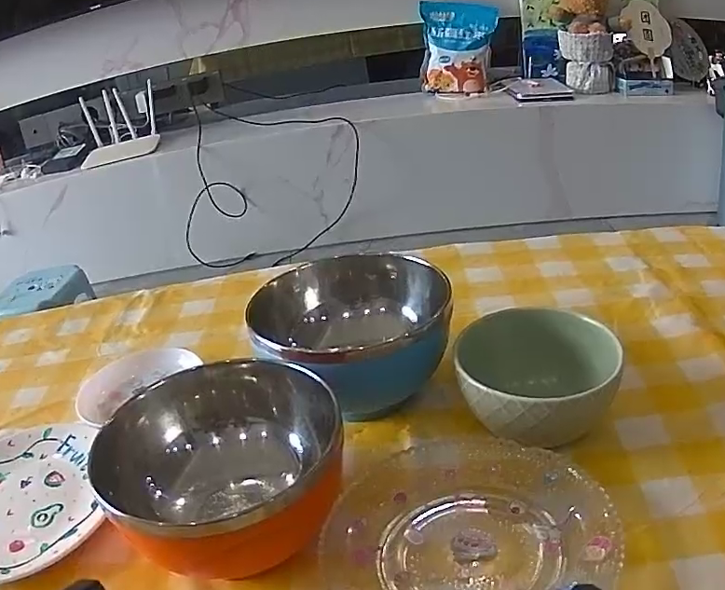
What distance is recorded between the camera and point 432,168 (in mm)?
1595

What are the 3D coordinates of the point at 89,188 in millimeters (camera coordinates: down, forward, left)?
(-272, 1577, 642)

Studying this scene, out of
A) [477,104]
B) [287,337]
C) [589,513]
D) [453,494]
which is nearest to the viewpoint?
[589,513]

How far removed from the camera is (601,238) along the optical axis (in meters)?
0.623

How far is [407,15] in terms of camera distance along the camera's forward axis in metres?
1.674

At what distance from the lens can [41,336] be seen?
1.949 ft

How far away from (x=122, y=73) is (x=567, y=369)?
1621 mm

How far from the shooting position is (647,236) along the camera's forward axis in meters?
0.620

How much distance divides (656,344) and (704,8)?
1.624 meters

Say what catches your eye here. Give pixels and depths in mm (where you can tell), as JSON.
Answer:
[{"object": "orange steel-lined bowl", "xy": [219, 480], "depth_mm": 341}, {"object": "blue steel-lined bowl", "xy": [349, 331]}, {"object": "green ceramic bowl", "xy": [538, 375], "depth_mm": 411}, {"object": "small white dish", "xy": [126, 382]}, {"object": "clear glass plate", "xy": [471, 550]}]

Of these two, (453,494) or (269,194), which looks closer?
(453,494)

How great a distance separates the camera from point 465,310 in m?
0.527

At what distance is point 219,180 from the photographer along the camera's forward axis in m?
1.587

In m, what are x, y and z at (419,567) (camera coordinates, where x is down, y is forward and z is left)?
(0.127, 0.311, -0.028)

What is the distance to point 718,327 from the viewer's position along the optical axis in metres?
0.470

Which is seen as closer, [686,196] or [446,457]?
[446,457]

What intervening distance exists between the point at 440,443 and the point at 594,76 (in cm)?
148.0

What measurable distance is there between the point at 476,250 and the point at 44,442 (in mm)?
394
